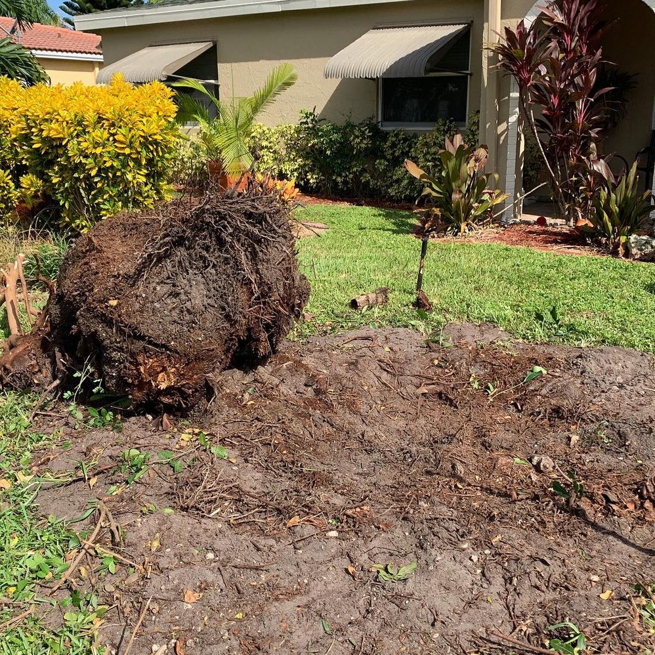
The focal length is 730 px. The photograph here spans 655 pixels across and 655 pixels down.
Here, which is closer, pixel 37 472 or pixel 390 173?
pixel 37 472

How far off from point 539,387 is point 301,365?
1515mm

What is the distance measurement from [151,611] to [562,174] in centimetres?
873

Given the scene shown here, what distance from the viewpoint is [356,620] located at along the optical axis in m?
2.82

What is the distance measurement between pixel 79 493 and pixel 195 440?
27.1 inches

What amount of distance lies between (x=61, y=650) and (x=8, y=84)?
8.20m

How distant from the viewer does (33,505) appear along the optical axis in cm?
353

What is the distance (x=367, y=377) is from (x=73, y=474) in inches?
73.7

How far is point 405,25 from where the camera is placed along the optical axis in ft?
42.0

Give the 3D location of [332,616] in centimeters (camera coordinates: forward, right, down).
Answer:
(285, 2, 113)

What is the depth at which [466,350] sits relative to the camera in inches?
203

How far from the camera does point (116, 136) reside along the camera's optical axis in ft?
24.6

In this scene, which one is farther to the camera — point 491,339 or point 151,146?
point 151,146

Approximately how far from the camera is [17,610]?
2914 mm

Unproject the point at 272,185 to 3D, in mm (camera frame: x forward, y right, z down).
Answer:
(5719, -431, -1103)

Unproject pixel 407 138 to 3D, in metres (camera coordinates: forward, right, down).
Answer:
(12.37, 1.35, -3.18)

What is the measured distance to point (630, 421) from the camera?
165 inches

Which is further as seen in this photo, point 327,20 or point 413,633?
point 327,20

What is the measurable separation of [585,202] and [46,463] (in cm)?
767

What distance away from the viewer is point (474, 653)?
2.66 m

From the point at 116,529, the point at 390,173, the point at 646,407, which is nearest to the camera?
the point at 116,529

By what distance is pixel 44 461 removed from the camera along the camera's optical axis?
3.89m

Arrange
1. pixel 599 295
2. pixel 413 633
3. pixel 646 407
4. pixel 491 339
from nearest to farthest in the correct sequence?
pixel 413 633 < pixel 646 407 < pixel 491 339 < pixel 599 295
